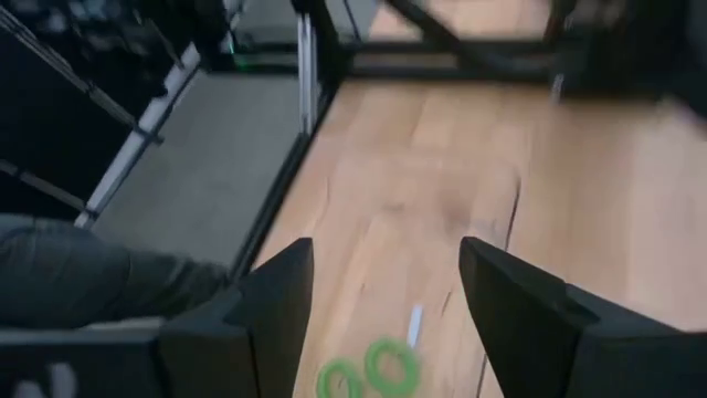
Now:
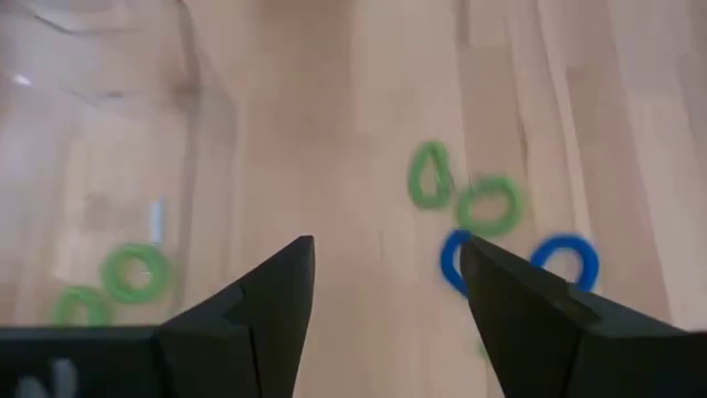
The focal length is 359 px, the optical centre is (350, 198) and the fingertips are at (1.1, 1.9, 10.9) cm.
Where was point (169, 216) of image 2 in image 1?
[427, 324]
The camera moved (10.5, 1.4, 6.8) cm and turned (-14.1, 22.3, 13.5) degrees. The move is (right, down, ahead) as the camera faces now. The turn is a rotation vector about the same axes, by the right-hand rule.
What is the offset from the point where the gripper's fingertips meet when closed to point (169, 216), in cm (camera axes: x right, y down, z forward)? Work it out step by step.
Same point in image 1: (427, 324)
Lens distortion: small
With the camera's turn undone = (427, 324) rotated by (14.1, -22.3, -13.5) degrees = (301, 226)
Parallax in x = 301 - 169 = 132 px
Pixels from centre = 301 - 350 = -49 px
Depth = (focal length * move right - pixels from centre * move ahead) / parallax = (359 * 10.5 - (-49) * 6.8) / 132 = (3769.5 - (-333.2)) / 132 = 4102.7 / 132 = 31.1 cm
Right of the camera = (x - centre x) * depth / focal length = (169 - 350) * 31.1 / 359 = -15.7 cm
Down from the camera = (y - centre y) * depth / focal length = (216 - 198) * 31.1 / 359 = 1.6 cm
From the fingertips = (right, down, depth) - fingertips = (-15.7, 1.6, 31.1) - (1.1, 1.9, 10.9) = (-16.8, -0.3, 20.2) cm
Between the fingers? no
